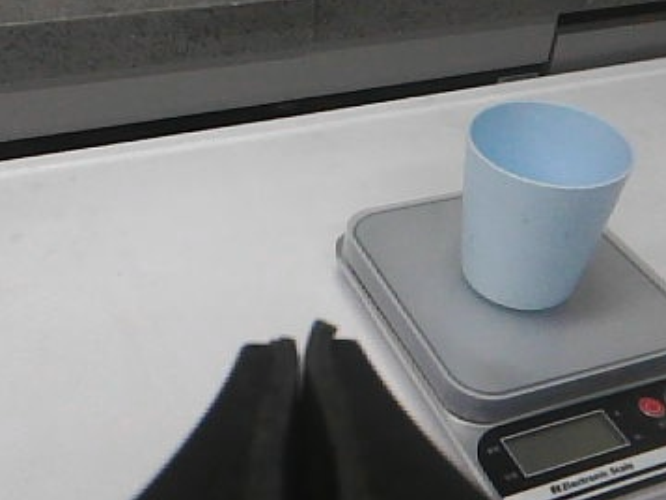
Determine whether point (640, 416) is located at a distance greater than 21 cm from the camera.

yes

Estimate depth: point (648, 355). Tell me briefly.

Close to 44.2 cm.

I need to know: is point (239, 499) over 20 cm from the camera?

no

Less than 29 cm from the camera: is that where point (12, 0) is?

no

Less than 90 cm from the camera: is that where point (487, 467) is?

yes

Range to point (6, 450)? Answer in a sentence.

It's about 41.1 cm away.

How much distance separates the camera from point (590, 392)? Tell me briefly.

Close to 43.7 cm.

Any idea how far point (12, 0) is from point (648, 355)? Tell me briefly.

41.8 cm or so.

